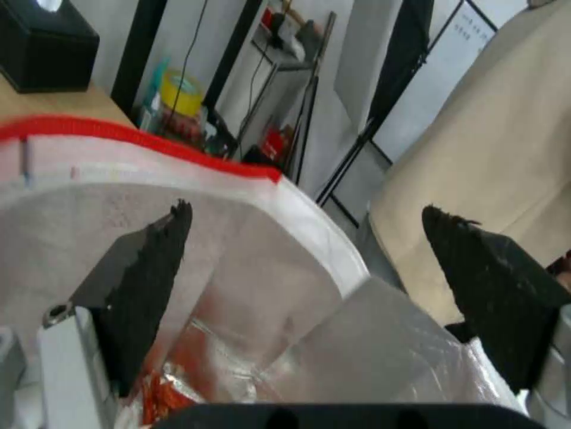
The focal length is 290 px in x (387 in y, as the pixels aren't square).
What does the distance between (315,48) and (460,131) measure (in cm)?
167.6

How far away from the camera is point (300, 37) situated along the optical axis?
199.2 centimetres

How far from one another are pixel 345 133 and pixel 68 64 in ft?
6.518

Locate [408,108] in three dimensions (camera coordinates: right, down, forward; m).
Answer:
(0.839, -0.535, 1.976)

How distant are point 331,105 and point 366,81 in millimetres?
1016

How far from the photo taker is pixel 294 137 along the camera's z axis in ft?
7.608

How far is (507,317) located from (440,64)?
2112 millimetres

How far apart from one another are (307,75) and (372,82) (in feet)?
3.288

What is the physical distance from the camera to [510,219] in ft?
1.792

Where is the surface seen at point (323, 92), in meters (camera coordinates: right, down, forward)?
(0.292, -0.706, 2.268)

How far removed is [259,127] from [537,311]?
1.864 m

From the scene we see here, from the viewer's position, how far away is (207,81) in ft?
3.915

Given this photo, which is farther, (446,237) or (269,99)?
(269,99)

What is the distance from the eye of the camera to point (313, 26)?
2.048 meters

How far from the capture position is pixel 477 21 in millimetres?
1719

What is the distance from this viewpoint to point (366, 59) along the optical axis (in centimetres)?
128.2

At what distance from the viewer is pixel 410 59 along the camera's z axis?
1301 millimetres

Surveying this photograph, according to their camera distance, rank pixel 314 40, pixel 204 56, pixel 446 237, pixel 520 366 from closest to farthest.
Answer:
pixel 520 366 → pixel 446 237 → pixel 204 56 → pixel 314 40

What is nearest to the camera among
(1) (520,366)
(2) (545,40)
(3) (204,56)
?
(1) (520,366)

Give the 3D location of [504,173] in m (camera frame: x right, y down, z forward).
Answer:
(0.418, -0.055, 0.548)

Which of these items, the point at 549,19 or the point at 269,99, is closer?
the point at 549,19

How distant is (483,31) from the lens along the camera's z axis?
1730mm

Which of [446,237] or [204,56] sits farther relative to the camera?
[204,56]
